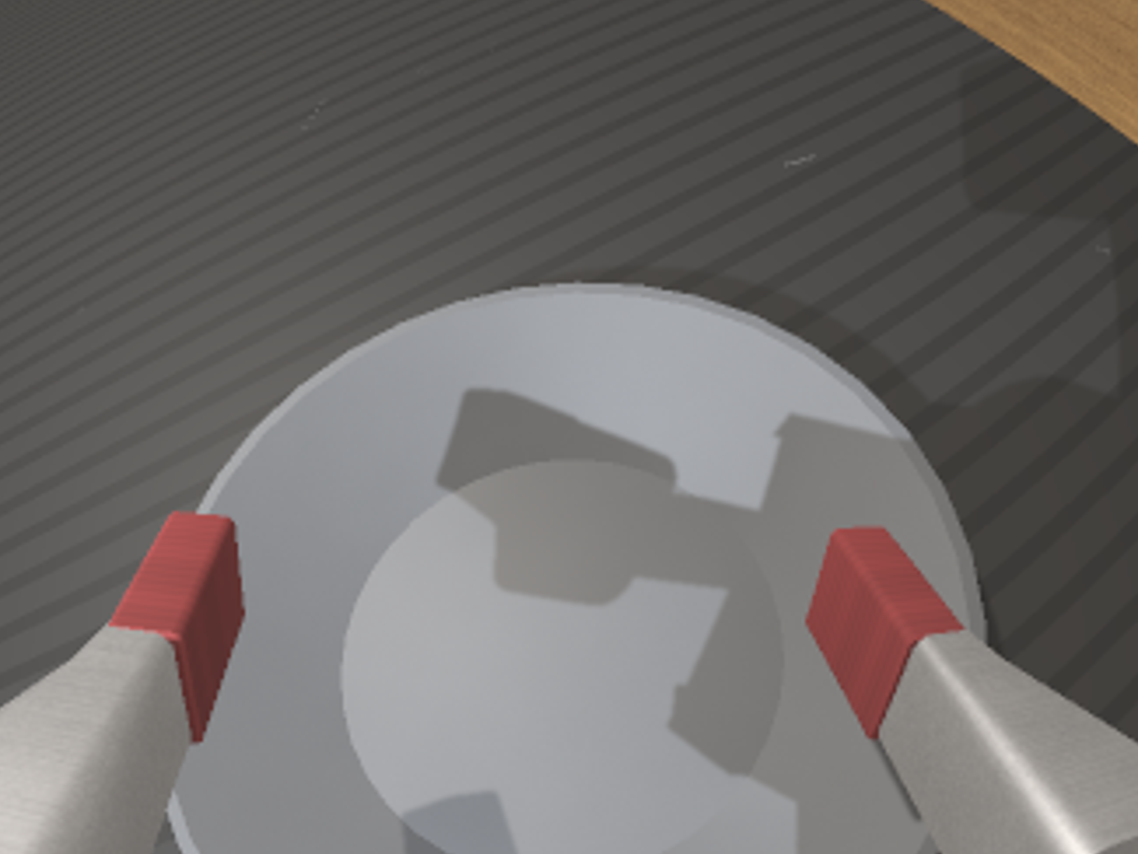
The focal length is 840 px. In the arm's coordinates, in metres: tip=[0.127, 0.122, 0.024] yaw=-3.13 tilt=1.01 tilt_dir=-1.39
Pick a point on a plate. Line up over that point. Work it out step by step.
Plate: at (558, 649)
Where the gripper would land if lowered straight down: (574, 666)
Error right in the image: about -0.003 m
Error up in the image: about 0.004 m
Image right, in the arm's axes = (cos(yaw), sin(yaw)) = (cos(-3.13), sin(-3.13)) = (-1.000, -0.012)
Image up, in the arm's axes = (-sin(yaw), cos(yaw)) = (0.012, -1.000)
Move = error right * image right + error up * image up = -0.003 * (-1.000, -0.012) + 0.004 * (0.012, -1.000) = (0.003, -0.004) m
Target = tip + move = (0.127, 0.122) + (0.003, -0.004) = (0.130, 0.118) m
Length of the move = sqrt(0.003^2 + (-0.004)^2) = 0.005 m
Lined up to begin with (within 0.02 m)? 0.005 < 0.02, so yes
